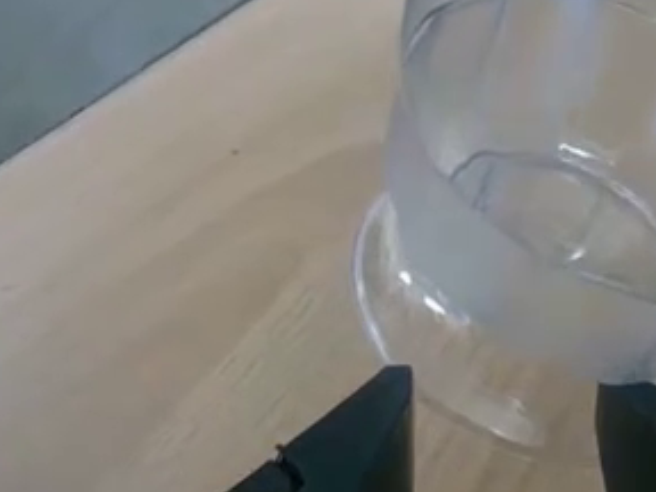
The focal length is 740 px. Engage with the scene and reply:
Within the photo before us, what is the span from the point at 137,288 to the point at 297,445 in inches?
3.59

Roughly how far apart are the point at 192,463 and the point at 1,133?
1812 millimetres

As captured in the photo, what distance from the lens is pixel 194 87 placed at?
0.21 meters

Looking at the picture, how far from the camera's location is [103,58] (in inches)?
78.02

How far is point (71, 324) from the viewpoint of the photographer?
157 millimetres

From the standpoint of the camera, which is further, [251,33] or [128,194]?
[251,33]

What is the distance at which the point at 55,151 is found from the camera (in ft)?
0.63

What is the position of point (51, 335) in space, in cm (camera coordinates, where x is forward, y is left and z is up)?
(15.5, 5.4, -1.8)

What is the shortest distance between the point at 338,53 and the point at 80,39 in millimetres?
1986

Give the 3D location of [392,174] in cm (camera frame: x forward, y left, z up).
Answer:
(17.7, -1.6, 1.7)

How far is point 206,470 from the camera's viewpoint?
133 mm

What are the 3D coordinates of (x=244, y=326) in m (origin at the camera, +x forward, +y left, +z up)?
(0.155, 0.016, -0.017)

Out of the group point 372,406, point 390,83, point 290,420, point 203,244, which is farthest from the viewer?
point 390,83

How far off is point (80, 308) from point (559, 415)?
9.9 centimetres

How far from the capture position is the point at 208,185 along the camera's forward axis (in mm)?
183

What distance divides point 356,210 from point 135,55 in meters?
1.93

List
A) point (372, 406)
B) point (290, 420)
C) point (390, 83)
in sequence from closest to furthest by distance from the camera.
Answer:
point (372, 406) → point (290, 420) → point (390, 83)

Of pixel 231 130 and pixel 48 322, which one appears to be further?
pixel 231 130

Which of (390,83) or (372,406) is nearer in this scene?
(372,406)

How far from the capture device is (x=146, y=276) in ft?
0.54

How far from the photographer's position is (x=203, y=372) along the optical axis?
0.15m

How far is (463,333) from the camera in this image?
151 millimetres
